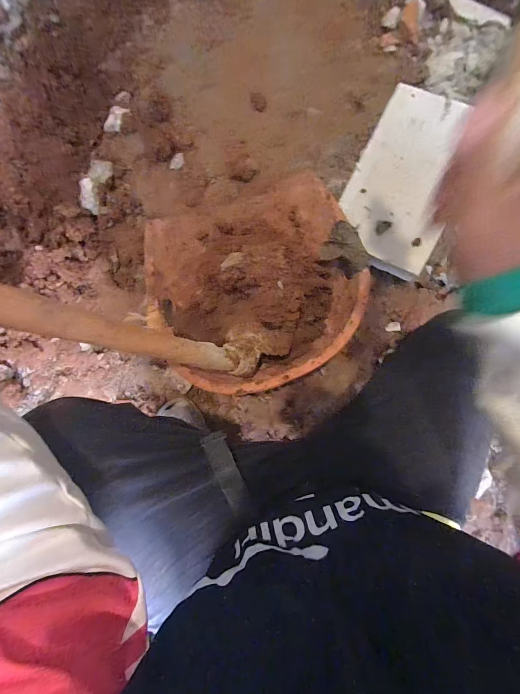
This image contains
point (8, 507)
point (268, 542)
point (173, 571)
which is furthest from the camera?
point (173, 571)

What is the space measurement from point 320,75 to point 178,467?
2.818ft

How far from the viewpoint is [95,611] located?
0.665 ft

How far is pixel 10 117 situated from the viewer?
0.741 meters

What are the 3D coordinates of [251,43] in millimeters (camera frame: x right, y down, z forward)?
(-19, -675, 708)

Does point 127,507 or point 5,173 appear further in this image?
point 5,173

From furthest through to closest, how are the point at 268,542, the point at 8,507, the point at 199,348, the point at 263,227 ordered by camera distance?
the point at 263,227, the point at 199,348, the point at 268,542, the point at 8,507

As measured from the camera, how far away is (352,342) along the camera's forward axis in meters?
0.723

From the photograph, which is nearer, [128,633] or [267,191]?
[128,633]

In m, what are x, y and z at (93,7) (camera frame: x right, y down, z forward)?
(-0.431, -0.880, 0.823)

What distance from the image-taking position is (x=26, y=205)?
80.7 cm

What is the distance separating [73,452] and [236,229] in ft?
1.793

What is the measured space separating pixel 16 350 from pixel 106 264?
0.261 m

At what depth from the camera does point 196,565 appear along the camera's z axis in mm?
330

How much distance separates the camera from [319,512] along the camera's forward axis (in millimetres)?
311

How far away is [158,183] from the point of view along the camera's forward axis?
2.312 ft

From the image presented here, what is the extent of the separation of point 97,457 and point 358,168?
65.1 cm

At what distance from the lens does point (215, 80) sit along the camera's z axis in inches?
27.86

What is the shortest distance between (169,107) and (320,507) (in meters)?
0.829

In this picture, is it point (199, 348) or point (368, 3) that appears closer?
point (199, 348)

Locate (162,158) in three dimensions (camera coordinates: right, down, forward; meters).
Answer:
(-0.211, -0.408, 0.689)

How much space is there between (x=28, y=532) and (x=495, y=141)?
370mm

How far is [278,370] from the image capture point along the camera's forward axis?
629mm
